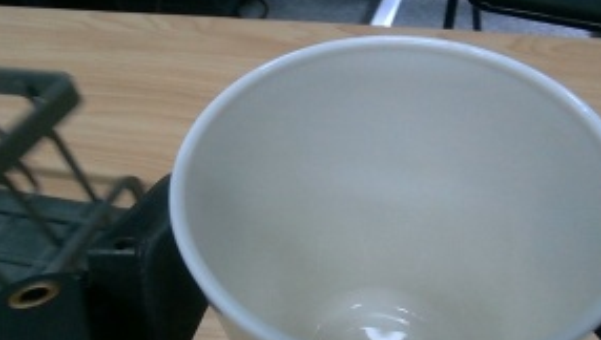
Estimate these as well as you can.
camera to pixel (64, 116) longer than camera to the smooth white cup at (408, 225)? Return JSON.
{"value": true}
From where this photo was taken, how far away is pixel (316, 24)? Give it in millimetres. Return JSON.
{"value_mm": 375}
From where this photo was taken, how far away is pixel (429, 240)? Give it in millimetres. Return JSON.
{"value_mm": 112}
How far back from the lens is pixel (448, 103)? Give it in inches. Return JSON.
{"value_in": 3.5}
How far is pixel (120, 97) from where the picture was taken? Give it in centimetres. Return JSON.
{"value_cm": 32.7}
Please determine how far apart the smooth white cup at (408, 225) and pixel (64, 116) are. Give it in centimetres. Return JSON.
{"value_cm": 10.8}
